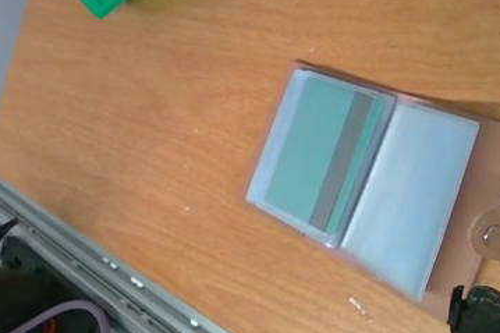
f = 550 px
Input: What is the depth gap between the gripper fingertips and the greenish card located at [316, 156], along the approach direction only?
A: 22.3 cm
B: 46.8 cm
Output: A
Input: Estimate the left/right move needed to align the gripper with the greenish card located at [316, 156].
A: right by 7.3 cm
B: left by 7.3 cm
Output: A
